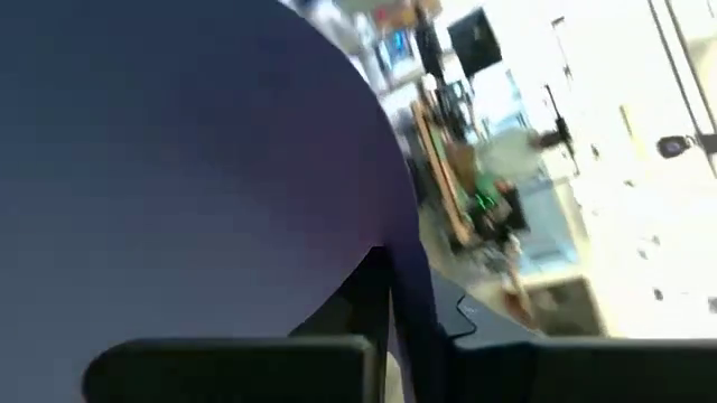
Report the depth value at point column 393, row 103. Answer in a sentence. I'd estimate 12.1 ft.
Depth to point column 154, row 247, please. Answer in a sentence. I'd say 0.5 ft.
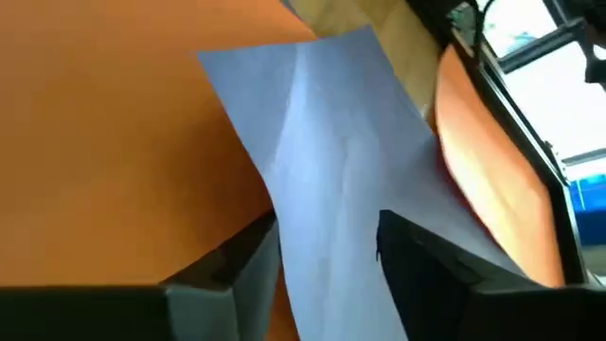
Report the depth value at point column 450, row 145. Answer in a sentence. I'd estimate 1.0 ft.
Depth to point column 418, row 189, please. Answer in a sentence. I'd say 0.8 ft.
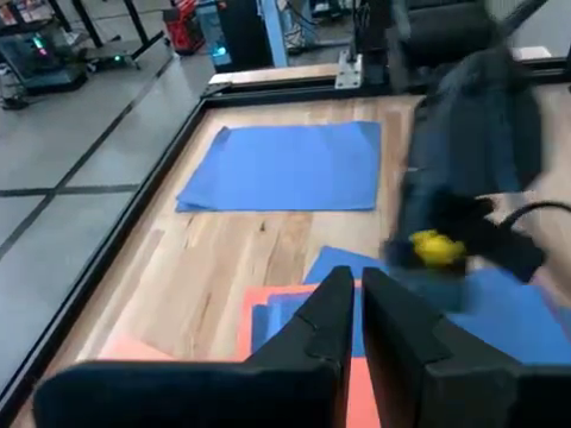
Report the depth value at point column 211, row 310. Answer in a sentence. I'd estimate 1.5 ft.
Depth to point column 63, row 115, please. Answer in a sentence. I'd say 10.9 ft.
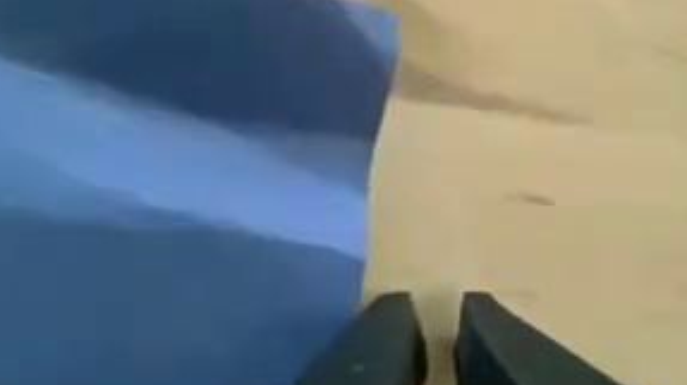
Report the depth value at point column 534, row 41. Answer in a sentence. I'd estimate 0.4 ft.
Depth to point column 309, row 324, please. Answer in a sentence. I'd say 0.3 ft.
